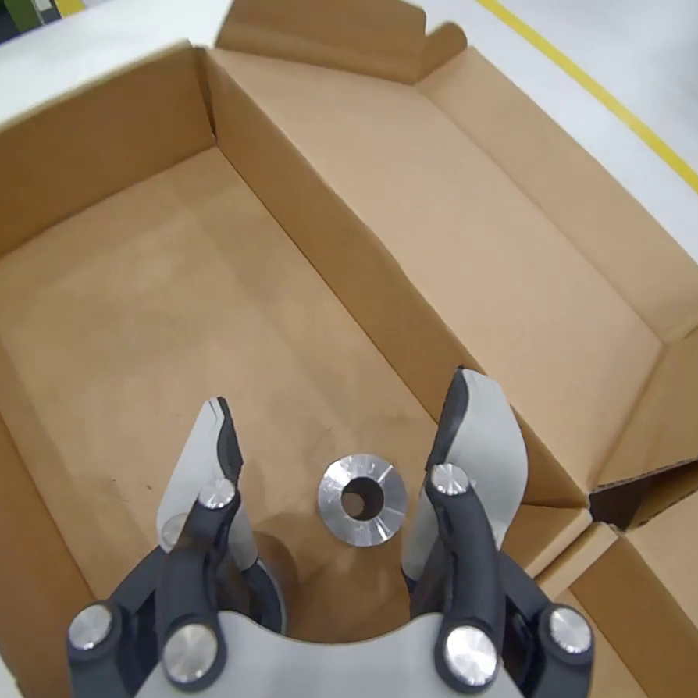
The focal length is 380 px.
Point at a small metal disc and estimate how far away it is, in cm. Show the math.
Pixel: (368, 482)
Opposite edges: (362, 454), (362, 546)
Size in pixels = 546 - 454 = 92 px
True size ≈ 4.6 cm
Depth = focal length * true size / size in pixels = 380 * 4.6 / 92 = 19.0 cm
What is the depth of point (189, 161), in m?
0.25
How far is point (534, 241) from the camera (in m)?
0.25
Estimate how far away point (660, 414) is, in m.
0.17
